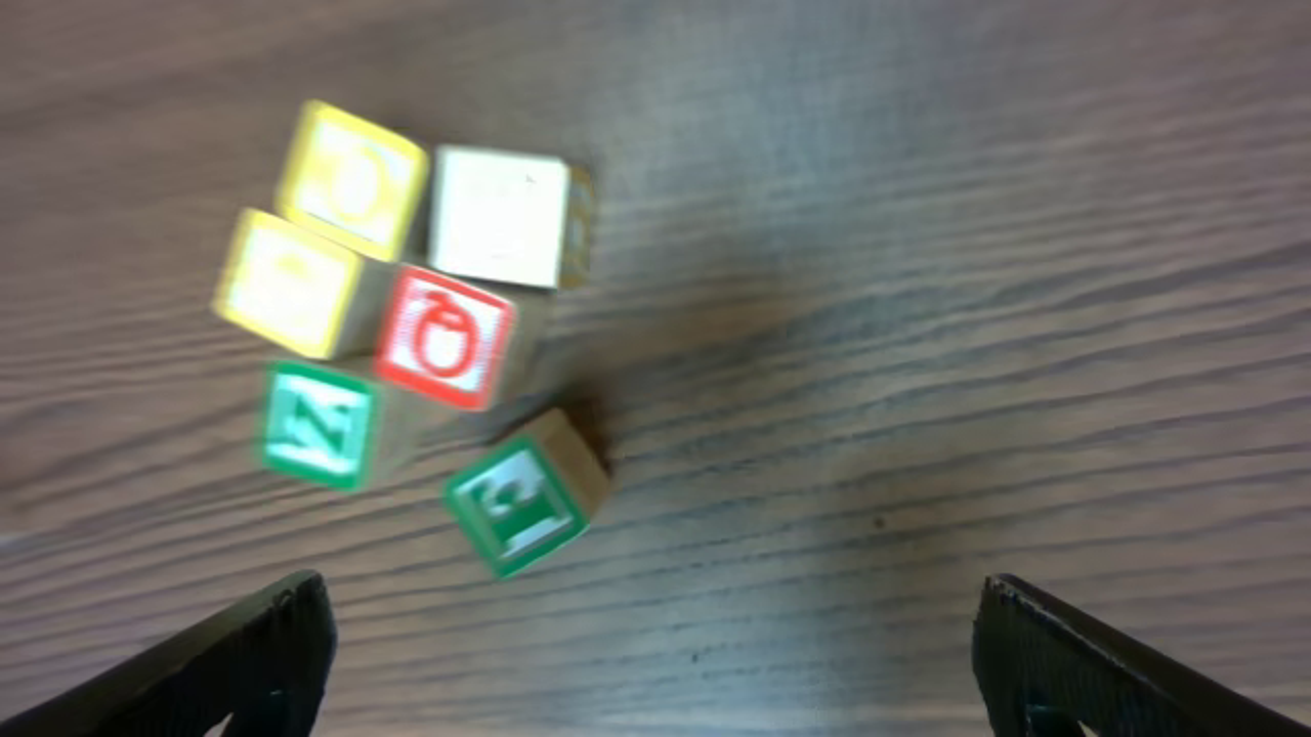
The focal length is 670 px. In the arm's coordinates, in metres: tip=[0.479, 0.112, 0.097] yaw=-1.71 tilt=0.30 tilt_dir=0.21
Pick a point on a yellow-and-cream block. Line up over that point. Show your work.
Yellow-and-cream block: at (357, 166)
Going straight down, the gripper lands at: (687, 437)
Error right in the picture ≈ -0.081 m
Error up in the picture ≈ 0.072 m
Picture right, in the arm's axes = (cos(yaw), sin(yaw)) = (cos(-1.71), sin(-1.71)) = (-0.139, -0.990)
Picture up, in the arm's axes = (-sin(yaw), cos(yaw)) = (0.990, -0.139)
Move = error right × picture right + error up × picture up = -0.081 × (-0.139, -0.990) + 0.072 × (0.990, -0.139) = (0.083, 0.070) m
New position = tip + move = (0.479, 0.112) + (0.083, 0.070) = (0.562, 0.182) m
Length of the move = √(0.083² + 0.070²) = 0.109 m
Lined up to begin with (within 0.02 m)? 0.109 ≥ 0.02, so no
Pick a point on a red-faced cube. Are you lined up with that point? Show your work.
Red-faced cube: at (461, 328)
Going straight down, the gripper lands at: (687, 437)
Error right in the picture ≈ -0.055 m
Error up in the picture ≈ 0.033 m
Picture right, in the arm's axes = (cos(yaw), sin(yaw)) = (cos(-1.71), sin(-1.71)) = (-0.139, -0.990)
Picture up, in the arm's axes = (-sin(yaw), cos(yaw)) = (0.990, -0.139)
Move = error right × picture right + error up × picture up = -0.055 × (-0.139, -0.990) + 0.033 × (0.990, -0.139) = (0.040, 0.050) m
New position = tip + move = (0.479, 0.112) + (0.040, 0.050) = (0.519, 0.162) m
Length of the move = √(0.040² + 0.050²) = 0.064 m
Lined up (within 0.02 m)? 0.064 ≥ 0.02, so no
